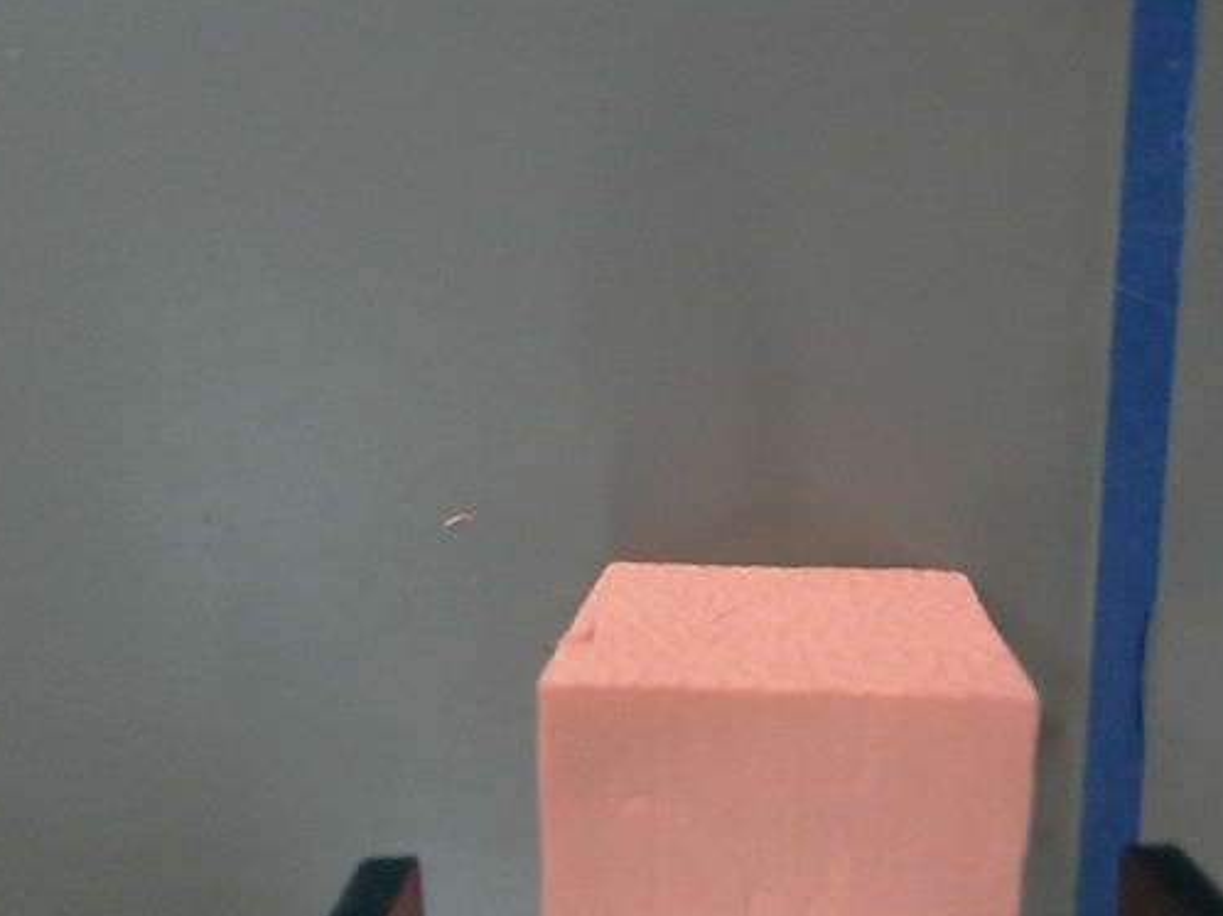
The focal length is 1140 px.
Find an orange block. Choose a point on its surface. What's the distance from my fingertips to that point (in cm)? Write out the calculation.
Where the fingertips would meet: at (764, 883), depth: about 16.0 cm
Orange block: at (789, 752), depth: about 13.6 cm
Ahead = object depth - fingertip depth = 13.6 - 16.0 = -2.4 cm
Right of the fingertips: about 0.1 cm
Down from the fingertips: about -2.5 cm
Straight-line distance = sqrt(ahead^2 + right^2 + down^2) = sqrt((-2.4)^2 + 0.1^2 + (-2.5)^2) = 3.5 cm
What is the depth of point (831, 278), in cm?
18.6
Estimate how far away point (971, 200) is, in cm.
18.1
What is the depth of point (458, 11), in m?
0.180
